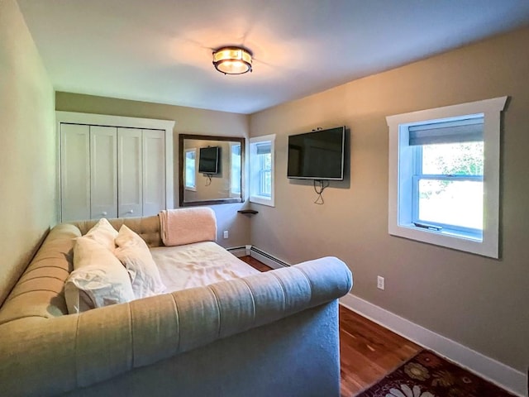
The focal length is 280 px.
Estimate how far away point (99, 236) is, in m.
2.14
